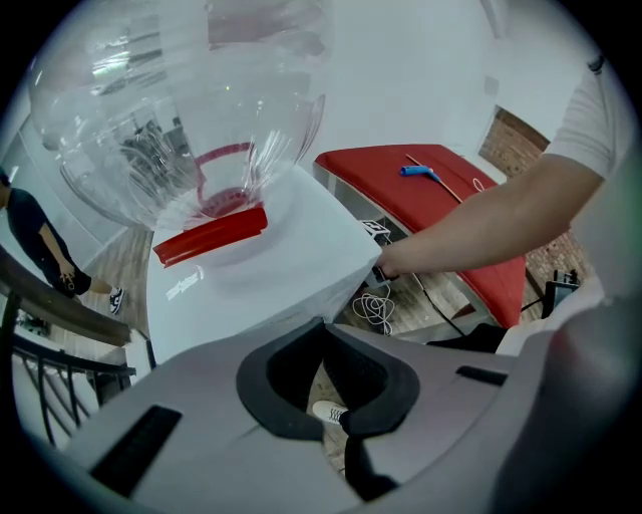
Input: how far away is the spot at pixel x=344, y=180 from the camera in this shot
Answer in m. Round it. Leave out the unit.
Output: 0.49
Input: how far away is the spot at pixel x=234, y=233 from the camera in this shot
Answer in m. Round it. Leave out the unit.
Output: 0.11
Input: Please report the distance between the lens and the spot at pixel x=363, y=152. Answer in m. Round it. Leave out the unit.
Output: 0.56
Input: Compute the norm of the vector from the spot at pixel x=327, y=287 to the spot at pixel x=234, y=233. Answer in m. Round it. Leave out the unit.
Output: 0.10
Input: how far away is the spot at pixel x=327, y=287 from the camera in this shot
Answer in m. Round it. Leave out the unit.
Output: 0.15
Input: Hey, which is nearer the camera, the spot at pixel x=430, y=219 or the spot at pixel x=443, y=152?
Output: spot at pixel x=430, y=219
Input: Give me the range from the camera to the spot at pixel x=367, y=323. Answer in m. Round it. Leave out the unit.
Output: 0.92
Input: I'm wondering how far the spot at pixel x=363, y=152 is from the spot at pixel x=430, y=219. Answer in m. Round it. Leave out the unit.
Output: 0.41
